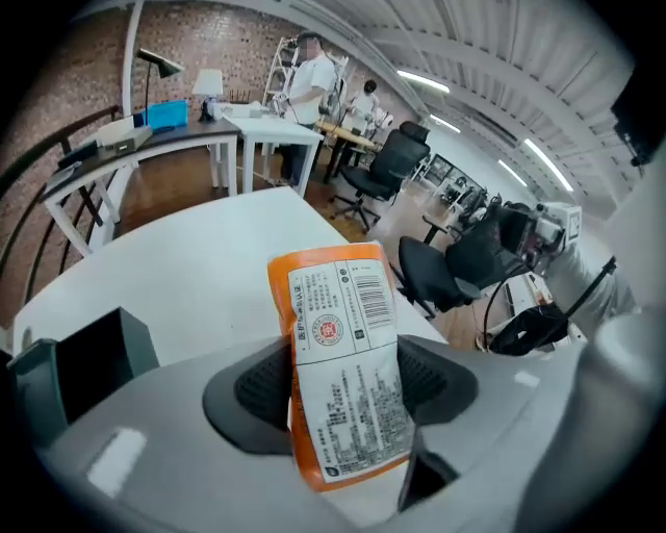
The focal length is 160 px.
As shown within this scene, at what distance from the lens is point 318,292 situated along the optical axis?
0.081m

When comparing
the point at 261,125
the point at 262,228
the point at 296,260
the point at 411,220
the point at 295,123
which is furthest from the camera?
the point at 411,220

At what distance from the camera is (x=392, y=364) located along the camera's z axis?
0.069m

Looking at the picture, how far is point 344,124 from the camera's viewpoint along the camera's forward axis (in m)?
2.007

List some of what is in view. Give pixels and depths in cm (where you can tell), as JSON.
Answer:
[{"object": "box", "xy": [83, 364]}, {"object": "pack", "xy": [342, 364], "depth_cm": 6.5}]

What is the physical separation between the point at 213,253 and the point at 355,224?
1.657 meters

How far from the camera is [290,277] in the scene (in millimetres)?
87

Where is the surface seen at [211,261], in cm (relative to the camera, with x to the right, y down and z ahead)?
(-18.5, -0.2, 19.7)

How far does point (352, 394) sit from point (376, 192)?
1467 mm

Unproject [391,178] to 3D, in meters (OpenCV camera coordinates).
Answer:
(0.536, -0.824, 1.369)

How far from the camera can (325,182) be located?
2049 mm

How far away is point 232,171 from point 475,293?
1.534 meters

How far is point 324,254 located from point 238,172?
2.194m

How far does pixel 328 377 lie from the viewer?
0.063 m

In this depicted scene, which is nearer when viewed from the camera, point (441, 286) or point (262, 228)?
point (262, 228)

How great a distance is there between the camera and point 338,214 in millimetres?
1666

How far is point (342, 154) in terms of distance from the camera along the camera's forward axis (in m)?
2.072
